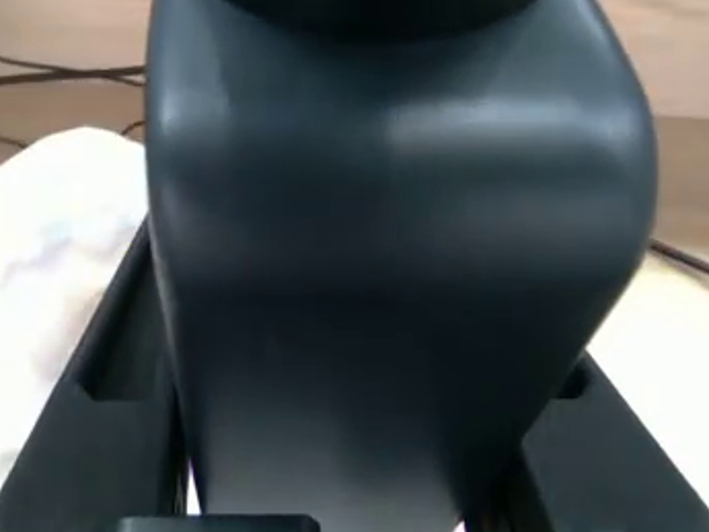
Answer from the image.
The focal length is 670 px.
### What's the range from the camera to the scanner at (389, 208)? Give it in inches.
1.9 in

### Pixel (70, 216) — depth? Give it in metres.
0.223 m

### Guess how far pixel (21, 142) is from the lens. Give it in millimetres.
437 mm

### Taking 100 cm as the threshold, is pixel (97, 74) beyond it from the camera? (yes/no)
No

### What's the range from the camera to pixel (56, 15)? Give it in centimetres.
45.3 cm

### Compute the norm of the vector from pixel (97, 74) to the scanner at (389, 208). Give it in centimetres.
48.9 cm

